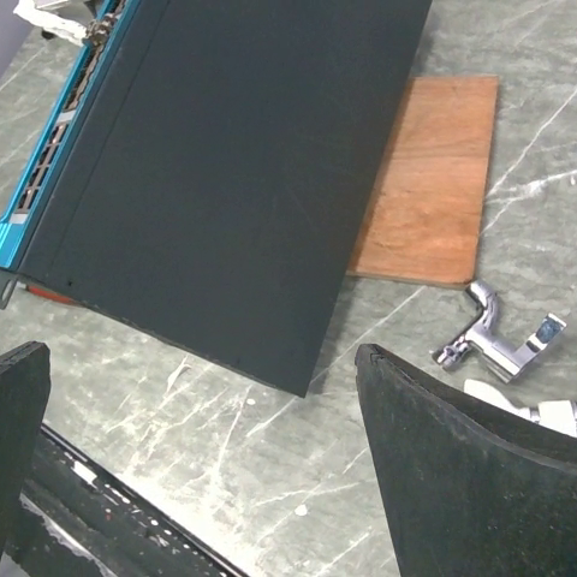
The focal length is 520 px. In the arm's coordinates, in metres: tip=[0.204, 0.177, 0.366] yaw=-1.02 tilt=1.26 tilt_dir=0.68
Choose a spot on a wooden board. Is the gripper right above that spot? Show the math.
Wooden board: pixel (417, 245)
Spot straight below the gripper: (356, 441)
Offset right in the picture ≈ 0.073 m
Offset up in the picture ≈ 0.174 m
Picture right, in the arm's axes = (cos(yaw), sin(yaw)) = (cos(-1.02), sin(-1.02)) = (0.523, -0.852)
Picture up, in the arm's axes = (-sin(yaw), cos(yaw)) = (0.852, 0.523)
Move = offset right × picture right + offset up × picture up = 0.073 × (0.523, -0.852) + 0.174 × (0.852, 0.523) = (0.186, 0.029) m
New position = tip + move = (0.204, 0.177) + (0.186, 0.029) = (0.390, 0.206) m
Length of the move = √(0.186² + 0.029²) = 0.188 m
Lined up (within 0.02 m)? 0.188 ≥ 0.02, so no
